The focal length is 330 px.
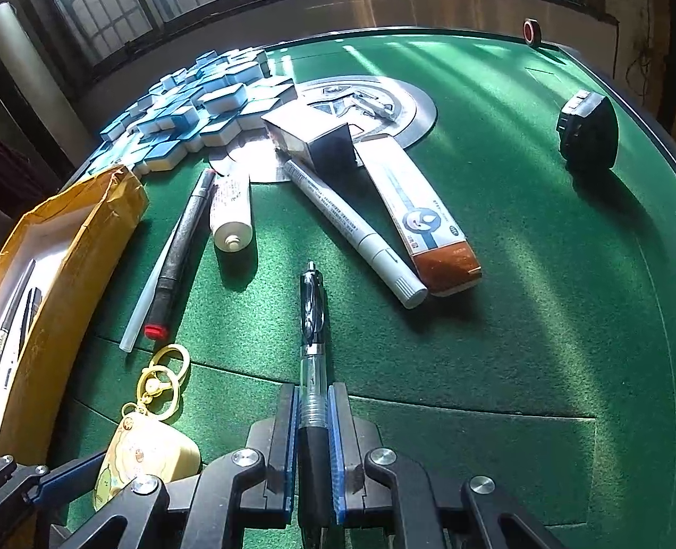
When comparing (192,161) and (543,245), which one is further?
(192,161)

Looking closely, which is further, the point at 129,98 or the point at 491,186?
the point at 129,98

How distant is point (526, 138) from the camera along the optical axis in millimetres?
232

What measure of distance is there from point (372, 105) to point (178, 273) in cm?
22.4

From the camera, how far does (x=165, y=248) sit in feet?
0.681

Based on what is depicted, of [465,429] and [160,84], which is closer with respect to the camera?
[465,429]

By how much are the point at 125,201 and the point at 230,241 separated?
12.2 cm

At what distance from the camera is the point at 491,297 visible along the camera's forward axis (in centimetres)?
15.3

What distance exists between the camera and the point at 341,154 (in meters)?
0.223

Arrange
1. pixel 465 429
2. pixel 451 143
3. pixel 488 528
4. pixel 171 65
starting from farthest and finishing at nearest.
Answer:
pixel 171 65 > pixel 451 143 > pixel 465 429 > pixel 488 528

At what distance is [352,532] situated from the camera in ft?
0.325

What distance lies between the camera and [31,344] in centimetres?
12.6

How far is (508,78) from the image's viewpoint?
12.64 inches

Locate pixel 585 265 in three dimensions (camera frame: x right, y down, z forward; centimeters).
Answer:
(14.6, -1.0, 15.2)

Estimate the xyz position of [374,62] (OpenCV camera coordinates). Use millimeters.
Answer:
(58, -306, 396)

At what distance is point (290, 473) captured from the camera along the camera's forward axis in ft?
0.227

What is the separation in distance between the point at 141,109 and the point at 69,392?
0.421 meters

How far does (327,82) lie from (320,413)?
1.284ft

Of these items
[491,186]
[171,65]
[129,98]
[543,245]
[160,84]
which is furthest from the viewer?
[129,98]

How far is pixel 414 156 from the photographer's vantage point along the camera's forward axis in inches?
9.15

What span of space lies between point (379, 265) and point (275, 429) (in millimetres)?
97

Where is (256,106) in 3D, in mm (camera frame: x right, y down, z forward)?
(-79, -176, 299)

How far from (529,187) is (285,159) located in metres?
0.191
